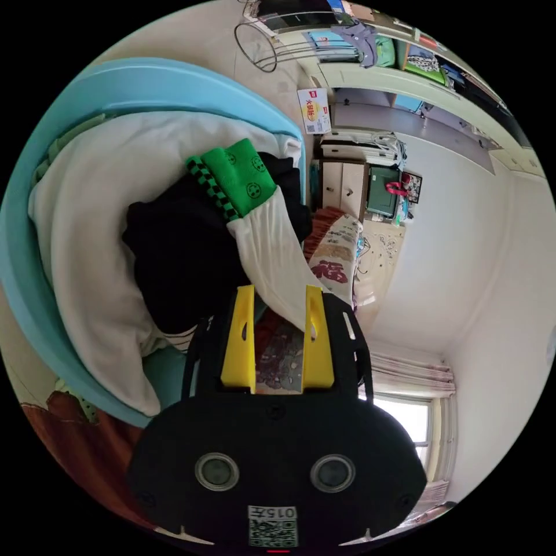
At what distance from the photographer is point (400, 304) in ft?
9.125

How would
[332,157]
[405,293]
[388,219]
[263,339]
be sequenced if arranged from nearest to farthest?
[263,339]
[332,157]
[388,219]
[405,293]

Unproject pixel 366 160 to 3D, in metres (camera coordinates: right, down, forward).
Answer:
(1.053, -1.491, 1.481)

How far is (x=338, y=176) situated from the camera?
158.6 cm

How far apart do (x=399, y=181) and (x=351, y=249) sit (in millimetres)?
1541

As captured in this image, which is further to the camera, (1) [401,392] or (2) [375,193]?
(1) [401,392]

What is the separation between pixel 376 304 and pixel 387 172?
8.016ft

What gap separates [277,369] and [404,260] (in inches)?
119.21

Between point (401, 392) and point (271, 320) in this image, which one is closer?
point (271, 320)

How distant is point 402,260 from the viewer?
7.801ft

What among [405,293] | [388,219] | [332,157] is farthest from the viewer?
[405,293]

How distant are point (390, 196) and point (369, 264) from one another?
1.206 metres

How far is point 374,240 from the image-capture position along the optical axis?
7.660ft

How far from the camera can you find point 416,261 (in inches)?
89.22

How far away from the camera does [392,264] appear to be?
246.1cm

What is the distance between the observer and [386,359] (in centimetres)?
286.0

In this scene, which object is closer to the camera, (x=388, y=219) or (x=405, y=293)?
(x=388, y=219)

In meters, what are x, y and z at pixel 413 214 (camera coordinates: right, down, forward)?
(2.039, -1.057, 1.865)

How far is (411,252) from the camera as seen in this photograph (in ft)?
7.354

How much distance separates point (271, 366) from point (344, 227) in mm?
1555

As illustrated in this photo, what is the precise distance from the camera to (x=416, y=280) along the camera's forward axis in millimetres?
2410

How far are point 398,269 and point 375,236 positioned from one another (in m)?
0.822

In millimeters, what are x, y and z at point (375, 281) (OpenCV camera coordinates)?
(1753, -18, 2727)
